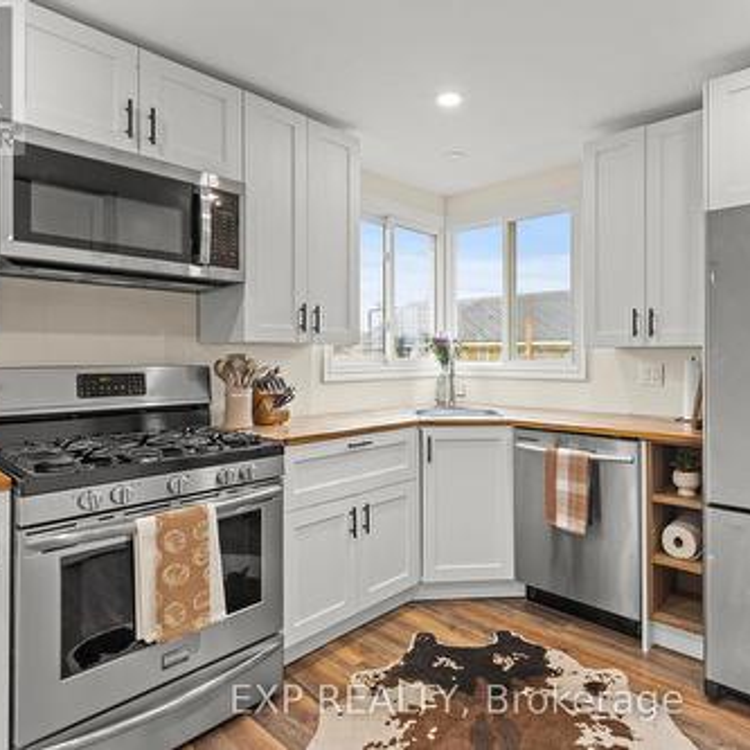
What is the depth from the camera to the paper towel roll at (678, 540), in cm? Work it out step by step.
Edge pixels: (682, 514), (682, 560)
True size parallel to the image plane ≈ 20.2 cm
Size in the image = 560 − 514 = 46 px
Focal length ≈ 590 px
Depth = focal length × true size ÷ size in the image = 590 × 20.2 ÷ 46 = 259.1 cm
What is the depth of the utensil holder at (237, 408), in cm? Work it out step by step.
Edge pixels: (237, 387), (237, 430)
True size parallel to the image plane ≈ 20.0 cm
Size in the image = 430 − 387 = 43 px
Depth = focal length × true size ÷ size in the image = 590 × 20.0 ÷ 43 = 274.4 cm
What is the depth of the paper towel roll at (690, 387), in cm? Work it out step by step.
Edge pixels: (694, 354), (690, 420)
True size parallel to the image plane ≈ 31.9 cm
Size in the image = √((694 − 690)² + (420 − 354)²) = 66 px
Depth = focal length × true size ÷ size in the image = 590 × 31.9 ÷ 66 = 285.2 cm
